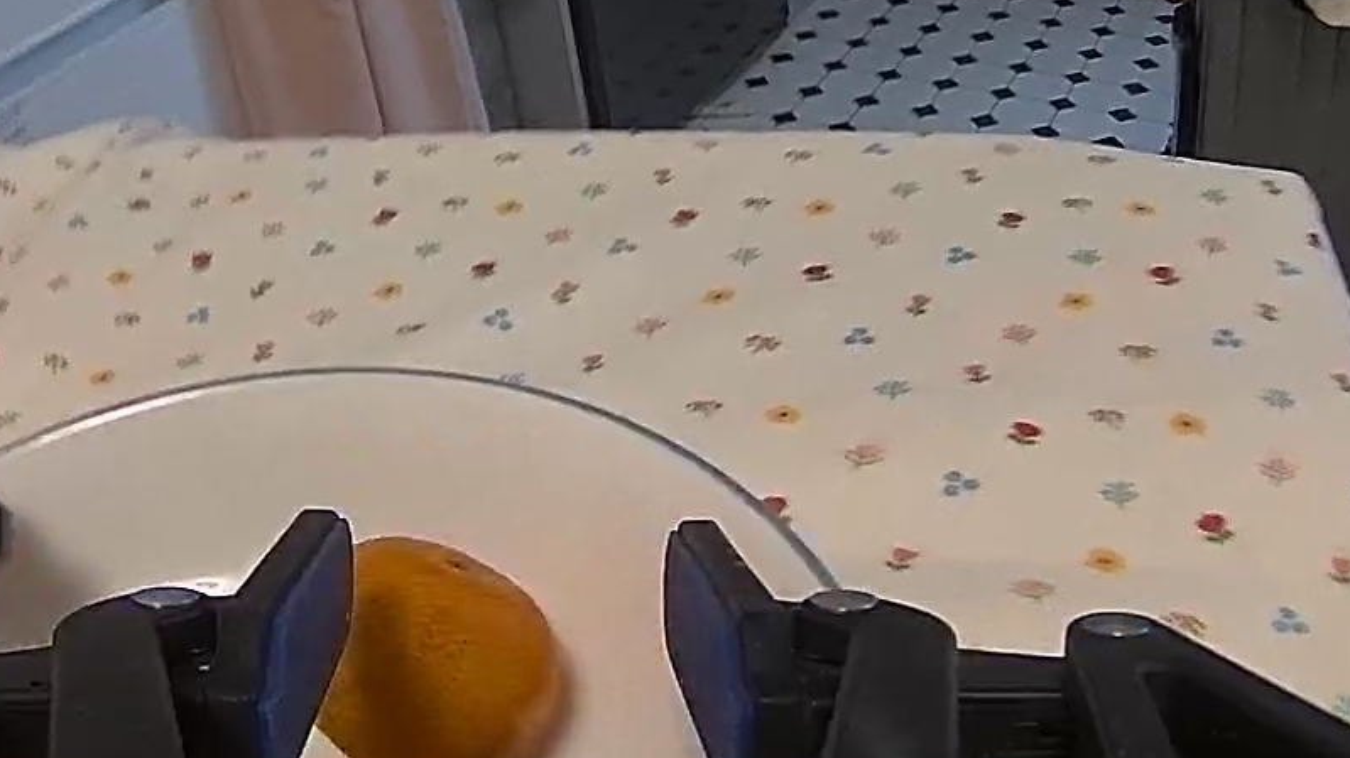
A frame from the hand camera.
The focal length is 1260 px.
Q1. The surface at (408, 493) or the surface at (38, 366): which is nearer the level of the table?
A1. The surface at (38, 366) is lower.

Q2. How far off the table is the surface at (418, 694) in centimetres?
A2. It's 3.9cm up.

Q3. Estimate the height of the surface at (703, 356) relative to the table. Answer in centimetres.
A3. It's 0.0cm up.

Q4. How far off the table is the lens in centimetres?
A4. The camera is at 18.4cm.

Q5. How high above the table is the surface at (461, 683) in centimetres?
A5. It's 3.9cm up.

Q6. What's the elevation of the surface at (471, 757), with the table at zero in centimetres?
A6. It's 3.0cm up.

